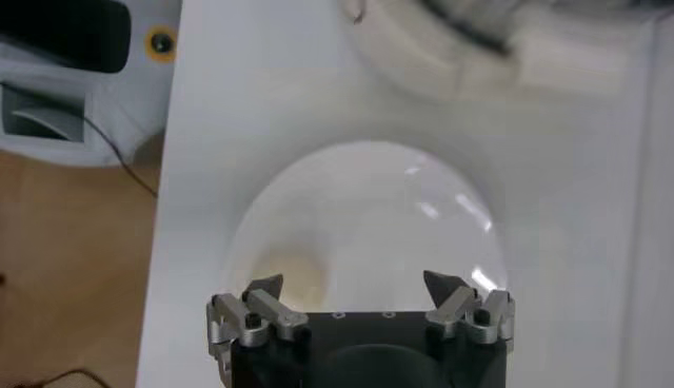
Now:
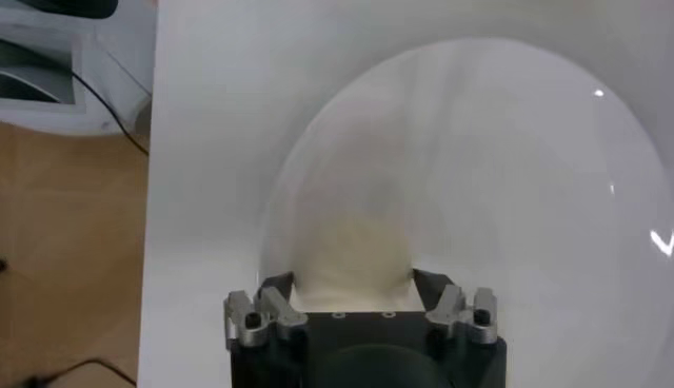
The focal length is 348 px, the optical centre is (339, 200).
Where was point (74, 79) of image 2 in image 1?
[85, 122]
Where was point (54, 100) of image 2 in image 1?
[64, 138]
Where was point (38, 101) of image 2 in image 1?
[50, 138]
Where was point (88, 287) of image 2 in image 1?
[79, 301]
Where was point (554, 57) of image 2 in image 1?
[418, 152]
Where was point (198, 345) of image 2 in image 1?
[182, 333]
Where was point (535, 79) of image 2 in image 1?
[408, 164]
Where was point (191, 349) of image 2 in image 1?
[177, 336]
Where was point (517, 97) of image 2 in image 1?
[398, 175]
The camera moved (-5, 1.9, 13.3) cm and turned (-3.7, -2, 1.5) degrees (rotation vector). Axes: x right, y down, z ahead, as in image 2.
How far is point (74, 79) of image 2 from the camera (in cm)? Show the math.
In image 1: (85, 122)
Lens distortion: small
With the camera's turn undone = (85, 122) rotated by (3.7, 2, -1.5) degrees = (97, 107)
Shift in y = 107 - 79 = 28 px
Pixels from centre = 107 - 200 = -93 px
Depth = (focal length * move down - pixels from centre * move ahead) / shift = (348 * 1.9 - (-93) * 13.3) / 28 = (661.2 - (-1236.9)) / 28 = 1898.1 / 28 = 67.8 cm
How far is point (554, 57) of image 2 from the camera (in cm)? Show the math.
In image 1: (418, 152)
Lens distortion: small
With the camera's turn undone = (418, 152) rotated by (3.7, 2, -1.5) degrees = (430, 126)
Shift in x = 430 - 554 = -124 px
Pixels from centre = 430 - 339 = 91 px
Depth = (focal length * move right - pixels from centre * move ahead) / shift = (348 * (-5) - 91 * 13.3) / (-124) = (-1740 - 1210.3) / (-124) = -2950.3 / (-124) = 23.8 cm
